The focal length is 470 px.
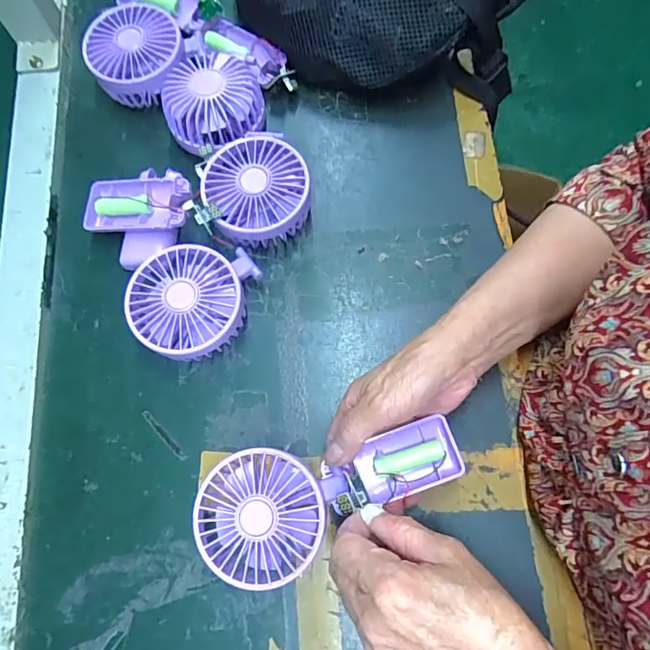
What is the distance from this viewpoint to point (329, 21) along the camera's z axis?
41.0cm

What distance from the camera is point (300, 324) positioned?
15.31 inches

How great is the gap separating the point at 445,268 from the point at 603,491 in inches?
8.15

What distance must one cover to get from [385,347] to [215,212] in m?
0.171

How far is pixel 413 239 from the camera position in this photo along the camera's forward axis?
0.408m

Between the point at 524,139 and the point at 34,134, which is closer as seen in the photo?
the point at 34,134

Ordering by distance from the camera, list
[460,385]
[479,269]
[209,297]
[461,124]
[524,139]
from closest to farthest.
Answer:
[460,385] → [209,297] → [479,269] → [461,124] → [524,139]

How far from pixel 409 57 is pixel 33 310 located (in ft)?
1.248

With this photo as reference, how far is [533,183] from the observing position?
0.916m

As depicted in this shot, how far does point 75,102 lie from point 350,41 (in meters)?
0.268

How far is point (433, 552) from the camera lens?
0.835ft

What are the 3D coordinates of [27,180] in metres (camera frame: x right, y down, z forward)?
(-0.268, -0.130, 0.429)

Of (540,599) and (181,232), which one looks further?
(181,232)

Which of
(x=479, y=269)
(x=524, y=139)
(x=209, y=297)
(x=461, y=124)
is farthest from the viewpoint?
(x=524, y=139)

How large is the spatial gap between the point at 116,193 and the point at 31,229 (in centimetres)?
8.5

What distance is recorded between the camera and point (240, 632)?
0.322m

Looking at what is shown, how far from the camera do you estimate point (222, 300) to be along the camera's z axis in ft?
1.172

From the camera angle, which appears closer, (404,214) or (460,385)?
(460,385)

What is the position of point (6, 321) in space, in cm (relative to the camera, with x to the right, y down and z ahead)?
(-26.2, -0.3, 38.8)

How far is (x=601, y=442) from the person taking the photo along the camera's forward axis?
0.250 meters

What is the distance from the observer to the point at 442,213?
0.414 meters

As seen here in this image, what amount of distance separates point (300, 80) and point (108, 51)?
17.4 cm

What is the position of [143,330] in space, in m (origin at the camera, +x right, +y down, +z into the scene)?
(-0.135, 0.004, 0.351)
